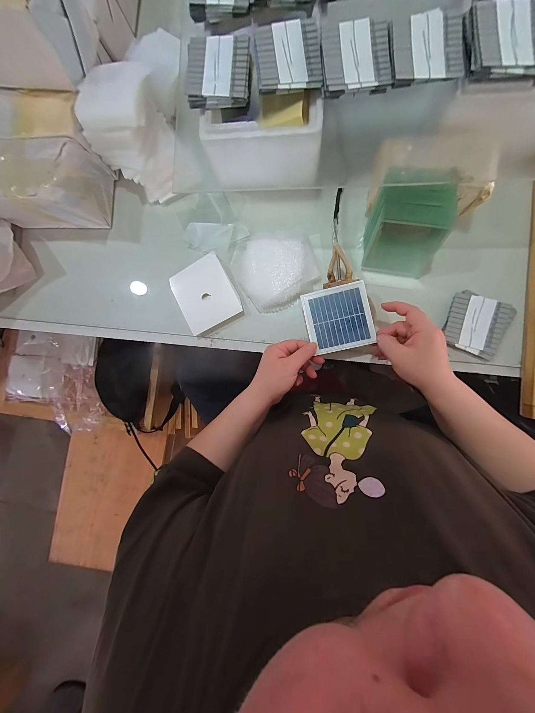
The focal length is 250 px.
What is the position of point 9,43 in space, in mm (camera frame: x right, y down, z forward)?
(-341, -414, 328)

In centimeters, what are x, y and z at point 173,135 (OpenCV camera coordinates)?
(-16.2, -37.9, 42.6)

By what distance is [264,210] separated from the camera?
1.442 feet

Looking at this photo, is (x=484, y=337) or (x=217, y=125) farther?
(x=484, y=337)

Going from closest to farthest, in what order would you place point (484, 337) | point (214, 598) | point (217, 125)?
1. point (214, 598)
2. point (217, 125)
3. point (484, 337)

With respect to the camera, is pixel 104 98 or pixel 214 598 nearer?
pixel 214 598

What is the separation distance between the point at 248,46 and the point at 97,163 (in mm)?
295

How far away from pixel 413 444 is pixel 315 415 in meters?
0.119

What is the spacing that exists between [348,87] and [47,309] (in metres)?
0.597

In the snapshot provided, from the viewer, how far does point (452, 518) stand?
0.212 meters

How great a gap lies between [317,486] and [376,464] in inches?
2.71

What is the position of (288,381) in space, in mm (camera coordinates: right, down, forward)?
(29, 36, 351)

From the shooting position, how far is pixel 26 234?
1.586 ft

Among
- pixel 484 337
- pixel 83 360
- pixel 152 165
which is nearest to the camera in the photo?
pixel 484 337

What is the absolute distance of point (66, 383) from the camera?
24.32 inches

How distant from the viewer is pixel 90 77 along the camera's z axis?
0.373m

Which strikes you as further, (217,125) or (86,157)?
(86,157)

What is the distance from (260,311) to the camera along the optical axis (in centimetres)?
43.2

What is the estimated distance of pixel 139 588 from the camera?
0.666 feet

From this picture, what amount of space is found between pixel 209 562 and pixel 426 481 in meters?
0.212

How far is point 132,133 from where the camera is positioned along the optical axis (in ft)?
1.224

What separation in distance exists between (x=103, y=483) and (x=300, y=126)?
3.350ft

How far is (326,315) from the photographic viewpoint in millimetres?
376
